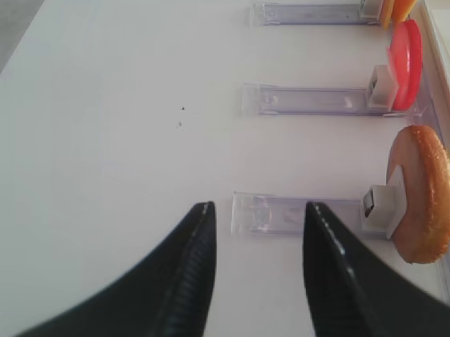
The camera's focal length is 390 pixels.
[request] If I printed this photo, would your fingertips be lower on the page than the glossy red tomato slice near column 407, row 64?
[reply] yes
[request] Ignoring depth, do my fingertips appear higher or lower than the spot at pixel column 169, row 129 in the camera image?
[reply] lower
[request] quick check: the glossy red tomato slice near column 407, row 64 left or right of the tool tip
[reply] right
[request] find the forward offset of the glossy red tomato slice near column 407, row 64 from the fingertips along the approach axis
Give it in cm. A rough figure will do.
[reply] about 23 centimeters
